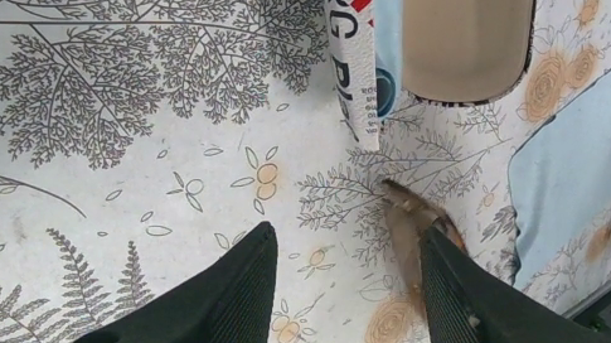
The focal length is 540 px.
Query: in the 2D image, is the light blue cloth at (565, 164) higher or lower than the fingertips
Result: Higher
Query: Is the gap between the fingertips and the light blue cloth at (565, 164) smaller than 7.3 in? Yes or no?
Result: No
